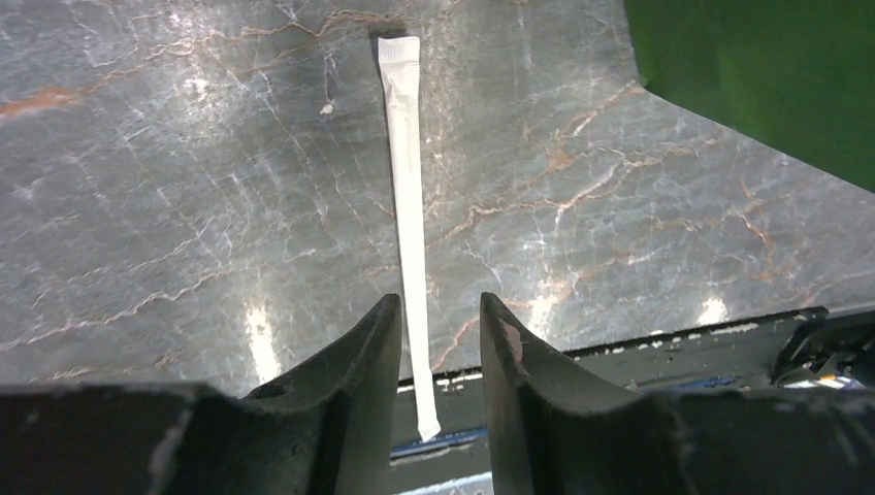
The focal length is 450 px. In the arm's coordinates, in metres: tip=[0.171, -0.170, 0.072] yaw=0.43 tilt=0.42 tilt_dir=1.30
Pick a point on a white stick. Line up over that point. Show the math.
White stick: pixel (399, 51)
Spot straight below the gripper: (399, 216)
Offset right in the picture: about 0.002 m
Offset up in the picture: about 0.071 m
Picture right, in the arm's axes = (cos(yaw), sin(yaw)) = (cos(0.43), sin(0.43)) = (0.909, 0.417)
Picture up, in the arm's axes = (-sin(yaw), cos(yaw)) = (-0.417, 0.909)
Move = offset right * picture right + offset up * picture up = 0.002 * (0.909, 0.417) + 0.071 * (-0.417, 0.909) = (-0.028, 0.065) m
Goal = tip + move = (0.171, -0.170) + (-0.028, 0.065) = (0.143, -0.105) m
Distance to move = sqrt((-0.028)^2 + 0.065^2) = 0.071 m
Lined up before the move (within 0.02 m)? 0.071 >= 0.02, so no
